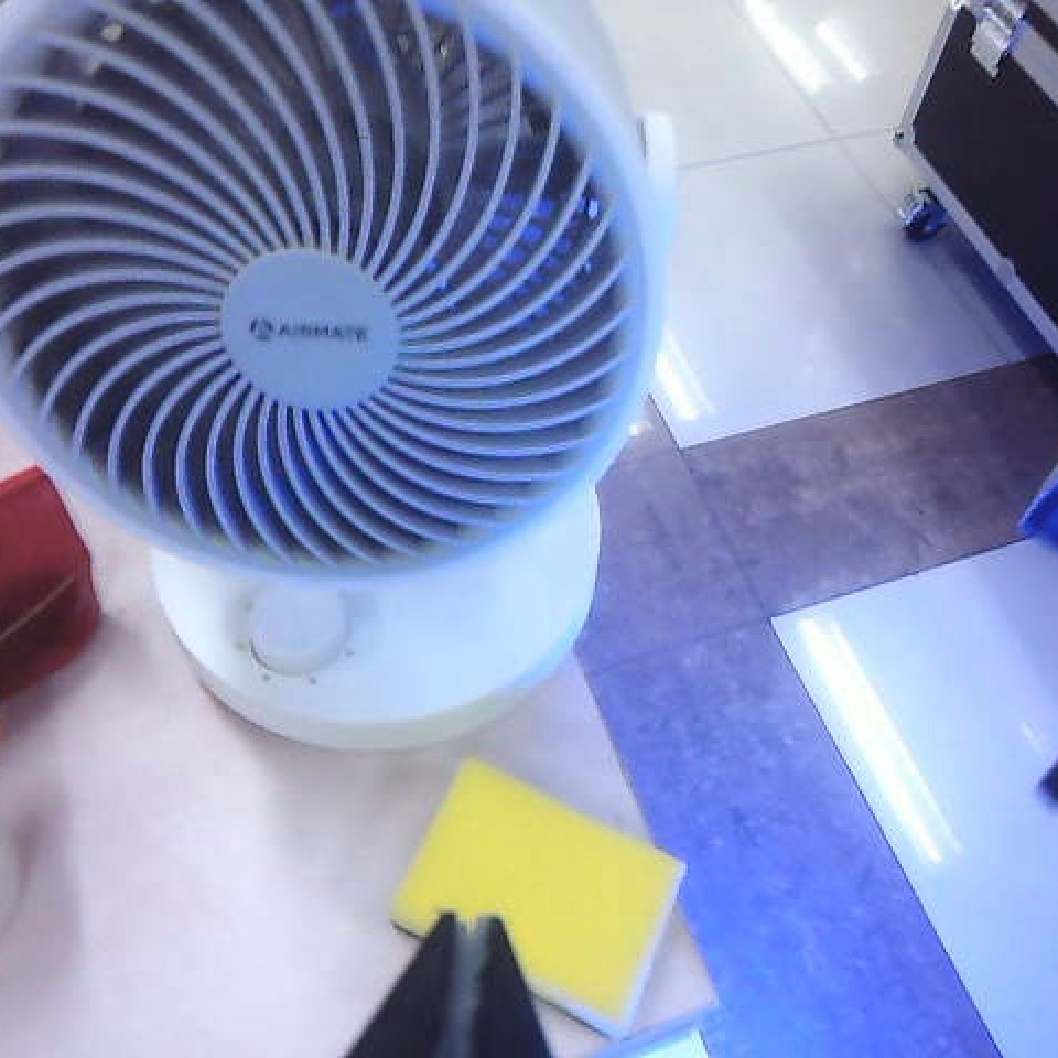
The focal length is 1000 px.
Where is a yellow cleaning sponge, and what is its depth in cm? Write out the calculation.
Location: (580, 891)
Opposite edges: (425, 838), (654, 952)
Apparent size = √((654 - 425)² + (952 - 838)²) = 256 px
True size ≈ 10.1 cm
Distance from the camera = focal length × true size / apparent size = 1000 × 10.1 / 256 = 39.5 cm
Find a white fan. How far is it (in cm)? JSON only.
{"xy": [296, 274], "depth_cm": 25.6}
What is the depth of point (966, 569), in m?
1.444
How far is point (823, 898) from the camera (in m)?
1.177
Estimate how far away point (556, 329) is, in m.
0.272
